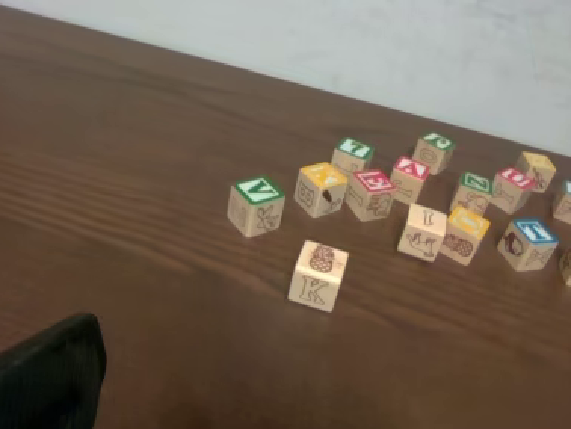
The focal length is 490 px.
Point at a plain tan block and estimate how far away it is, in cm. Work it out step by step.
Location: (425, 233)
Edge pixels: (416, 257), (431, 210)
Span in pixels = √((431 − 416)² + (257 − 210)²) = 49 px
Real span ≈ 3.8 cm
Depth = focal length × real span / span in pixels = 490 × 3.8 / 49 = 38.0 cm
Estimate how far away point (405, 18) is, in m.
0.567
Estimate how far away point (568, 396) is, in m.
0.303
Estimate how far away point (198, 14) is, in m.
0.596
